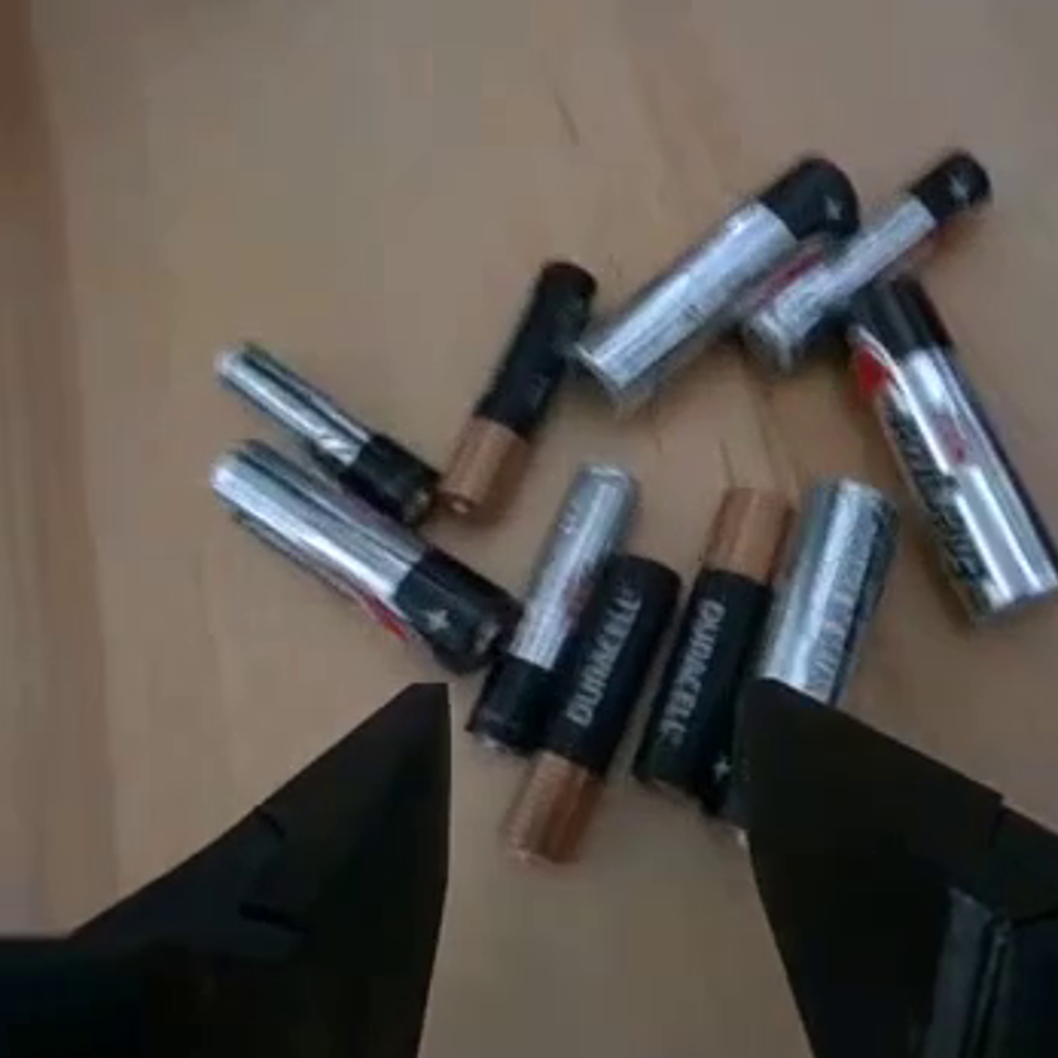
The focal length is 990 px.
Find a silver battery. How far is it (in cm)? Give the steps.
Position in the image: (843, 538)
Edges: (785, 575), (875, 603)
Size in the image = √((875 - 785)² + (603 - 575)²) = 94 px
True size ≈ 1.2 cm
Depth = focal length × true size / size in the image = 990 × 1.2 / 94 = 12.6 cm
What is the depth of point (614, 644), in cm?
13.3
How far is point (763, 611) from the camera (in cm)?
13.2
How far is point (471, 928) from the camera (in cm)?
13.3
